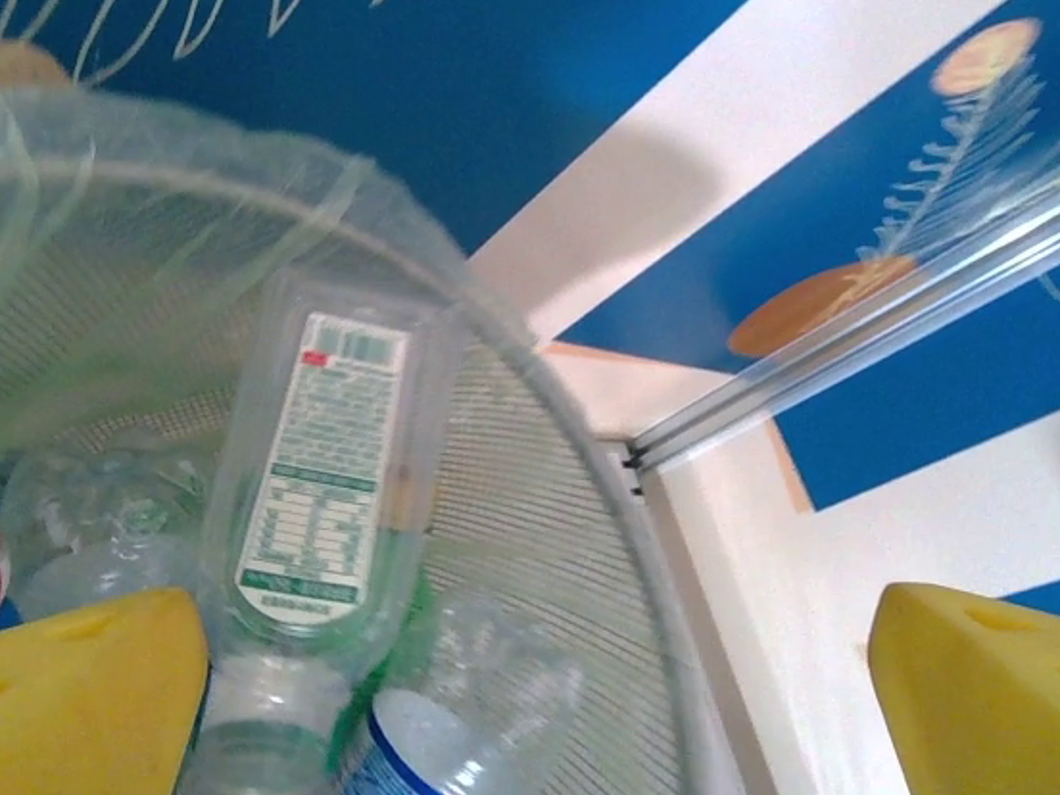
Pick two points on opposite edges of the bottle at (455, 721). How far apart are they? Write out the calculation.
Real size ~ 5.7 cm
Opposite edges: (382, 687), (552, 766)
Apparent size = sqrt((552 - 382)**2 + (766 - 687)**2) = 187 px
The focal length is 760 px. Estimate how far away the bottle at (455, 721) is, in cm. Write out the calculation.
Depth = focal length * real size / apparent size = 760 * 5.7 / 187 = 23.2 cm
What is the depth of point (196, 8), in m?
0.254
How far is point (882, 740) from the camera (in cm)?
62.7
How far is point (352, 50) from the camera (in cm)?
28.6
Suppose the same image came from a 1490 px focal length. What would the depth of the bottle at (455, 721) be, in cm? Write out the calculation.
Depth = focal length * real size / apparent size = 1490 * 5.7 / 187 = 45.4 cm
